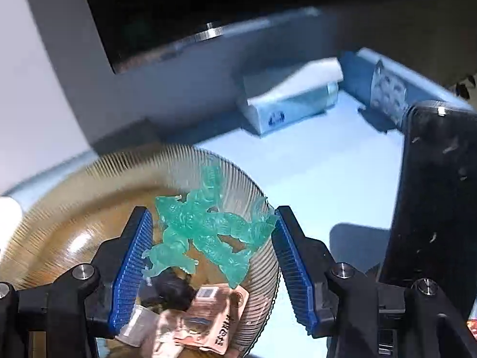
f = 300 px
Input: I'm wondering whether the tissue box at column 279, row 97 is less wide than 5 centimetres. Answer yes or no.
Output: no
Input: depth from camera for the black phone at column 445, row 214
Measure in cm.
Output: about 13.0 centimetres
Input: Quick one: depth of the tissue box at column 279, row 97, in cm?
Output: about 38.0 centimetres
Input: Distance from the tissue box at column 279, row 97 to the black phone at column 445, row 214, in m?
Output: about 0.273 metres
